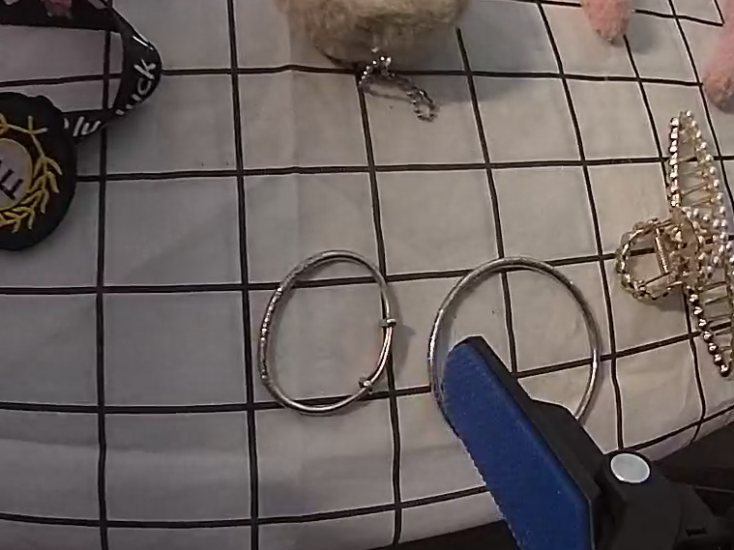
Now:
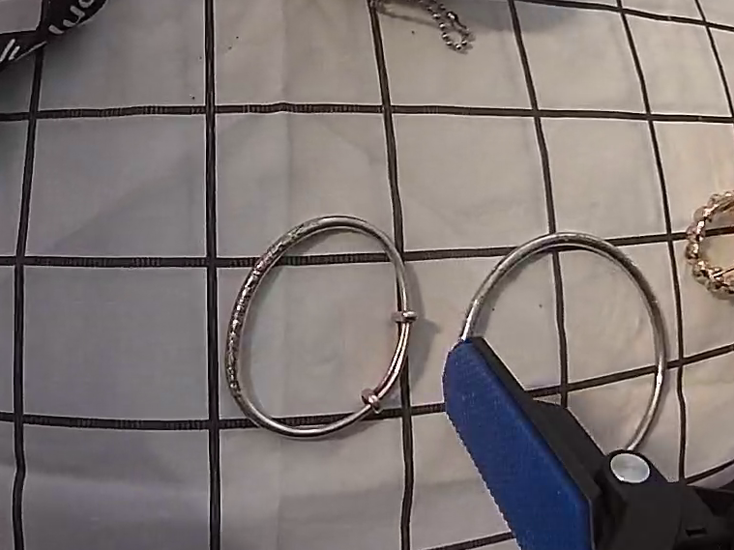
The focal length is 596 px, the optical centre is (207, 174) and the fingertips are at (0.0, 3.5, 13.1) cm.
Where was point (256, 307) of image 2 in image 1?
[279, 319]
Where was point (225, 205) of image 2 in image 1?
[253, 244]
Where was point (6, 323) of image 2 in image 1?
[90, 338]
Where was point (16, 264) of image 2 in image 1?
[97, 293]
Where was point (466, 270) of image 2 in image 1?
[434, 287]
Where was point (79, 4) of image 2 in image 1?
[138, 92]
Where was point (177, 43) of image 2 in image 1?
[212, 120]
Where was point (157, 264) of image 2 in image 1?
[204, 289]
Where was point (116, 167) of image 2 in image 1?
[170, 218]
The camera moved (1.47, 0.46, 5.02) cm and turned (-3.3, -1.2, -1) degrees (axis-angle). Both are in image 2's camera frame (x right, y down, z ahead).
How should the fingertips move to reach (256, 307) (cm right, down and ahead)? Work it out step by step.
Same point in image 1: (279, 319)
Lens distortion: small
With the camera's turn undone = (279, 319) rotated by (3.3, 1.2, 1) degrees = (289, 285)
Disparity in x = 289 − 256 = 33 px
Pixels from centre = 289 − 207 = 82 px
Depth = (focal length × move right − pixels from centre × move ahead) ÷ disparity = (596 × 1.47 − 82 × 5.02) ÷ 33 = (876.12 − 411.64) ÷ 33 = 464.48 ÷ 33 = 14.1 cm
Right of the camera = (x − centre x) × depth ÷ focal length = (256 − 207) × 14.1 ÷ 596 = 1.2 cm
Down from the camera = (y − centre y) × depth ÷ focal length = (307 − 174) × 14.1 ÷ 596 = 3.1 cm
Offset = (right, down, depth) − fingertips = (1.2, 3.1, 14.1) − (0.0, 3.5, 13.1) = (1.2, -0.4, 1.0) cm
Between the fingers? maybe
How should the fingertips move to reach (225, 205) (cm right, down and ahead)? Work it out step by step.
Same point in image 1: (253, 244)
Lens distortion: small
With the camera's turn undone = (253, 244) rotated by (3.3, 1.2, 1) degrees = (264, 210)
Disparity in x = 264 − 225 = 39 px
Pixels from centre = 264 − 207 = 57 px
Depth = (focal length × move right − pixels from centre × move ahead) ÷ disparity = (596 × 1.47 − 57 × 5.02) ÷ 39 = (876.12 − 286.14) ÷ 39 = 589.98 ÷ 39 = 15.1 cm
Right of the camera = (x − centre x) × depth ÷ focal length = (225 − 207) × 15.1 ÷ 596 = 0.5 cm
Down from the camera = (y − centre y) × depth ÷ focal length = (205 − 174) × 15.1 ÷ 596 = 0.8 cm
Offset = (right, down, depth) − fingertips = (0.5, 0.8, 15.1) − (0.0, 3.5, 13.1) = (0.5, -2.7, 2.0) cm
Between the fingers? no
